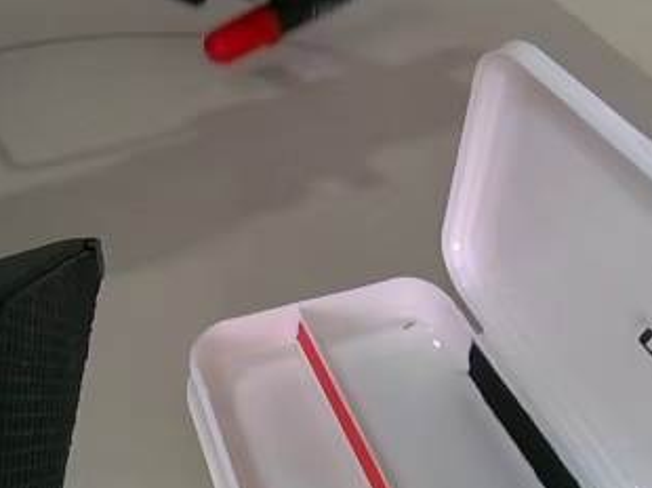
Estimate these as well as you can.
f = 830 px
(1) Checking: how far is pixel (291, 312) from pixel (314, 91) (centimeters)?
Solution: 17.2 centimeters.
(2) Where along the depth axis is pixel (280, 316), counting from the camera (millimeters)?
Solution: 300 millimeters.
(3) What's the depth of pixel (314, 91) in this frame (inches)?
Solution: 17.2 inches.
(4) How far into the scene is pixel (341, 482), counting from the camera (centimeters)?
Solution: 26.8 centimeters.
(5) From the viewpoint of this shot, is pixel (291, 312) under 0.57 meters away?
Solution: Yes.
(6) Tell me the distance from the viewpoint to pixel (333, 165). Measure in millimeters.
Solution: 391 millimeters.
